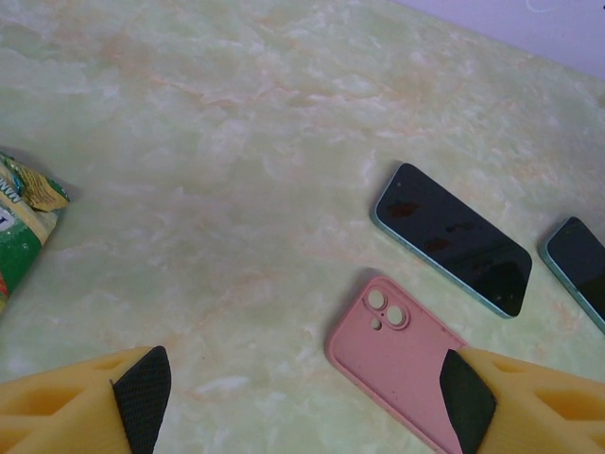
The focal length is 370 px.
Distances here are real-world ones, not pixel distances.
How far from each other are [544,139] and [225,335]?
409mm

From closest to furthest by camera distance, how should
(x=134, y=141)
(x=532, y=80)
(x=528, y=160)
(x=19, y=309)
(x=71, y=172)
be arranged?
(x=19, y=309), (x=71, y=172), (x=134, y=141), (x=528, y=160), (x=532, y=80)

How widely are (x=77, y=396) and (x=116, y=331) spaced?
0.548ft

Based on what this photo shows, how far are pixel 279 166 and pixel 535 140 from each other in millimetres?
308

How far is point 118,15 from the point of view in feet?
1.011

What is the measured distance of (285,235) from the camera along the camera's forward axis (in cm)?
27.2

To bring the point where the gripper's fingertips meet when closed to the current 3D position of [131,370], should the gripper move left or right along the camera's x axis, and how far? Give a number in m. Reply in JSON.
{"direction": "left", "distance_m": 0.037}

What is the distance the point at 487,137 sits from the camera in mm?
389

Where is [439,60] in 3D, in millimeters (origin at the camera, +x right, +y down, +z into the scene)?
(155, -190, 420)

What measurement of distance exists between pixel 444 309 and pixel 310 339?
11.3 centimetres

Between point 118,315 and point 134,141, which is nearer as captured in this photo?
point 118,315

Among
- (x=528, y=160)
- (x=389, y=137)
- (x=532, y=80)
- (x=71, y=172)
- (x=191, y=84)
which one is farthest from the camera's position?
(x=532, y=80)

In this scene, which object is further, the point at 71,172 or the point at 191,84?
the point at 191,84

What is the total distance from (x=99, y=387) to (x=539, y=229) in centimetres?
39.4

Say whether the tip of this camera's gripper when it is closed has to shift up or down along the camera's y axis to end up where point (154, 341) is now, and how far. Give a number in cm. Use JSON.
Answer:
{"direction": "down", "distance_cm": 3.8}

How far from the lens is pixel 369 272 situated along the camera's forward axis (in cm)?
28.0

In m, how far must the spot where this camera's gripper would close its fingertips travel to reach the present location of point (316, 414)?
0.158

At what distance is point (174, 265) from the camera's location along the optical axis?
0.239 m

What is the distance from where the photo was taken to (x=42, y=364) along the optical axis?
0.645 feet

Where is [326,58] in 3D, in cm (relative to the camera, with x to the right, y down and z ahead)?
(2.4, -16.6, 36.4)

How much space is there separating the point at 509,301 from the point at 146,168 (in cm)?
29.9

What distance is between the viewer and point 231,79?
0.316 metres

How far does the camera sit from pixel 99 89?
0.275 metres

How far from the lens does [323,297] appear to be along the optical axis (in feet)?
0.857

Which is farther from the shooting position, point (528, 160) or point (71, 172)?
point (528, 160)

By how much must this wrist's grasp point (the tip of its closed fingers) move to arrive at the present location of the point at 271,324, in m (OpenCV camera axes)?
(-0.021, 0.034, 0.147)

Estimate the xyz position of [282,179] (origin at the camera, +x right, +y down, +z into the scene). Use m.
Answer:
(-0.016, -0.037, 0.291)
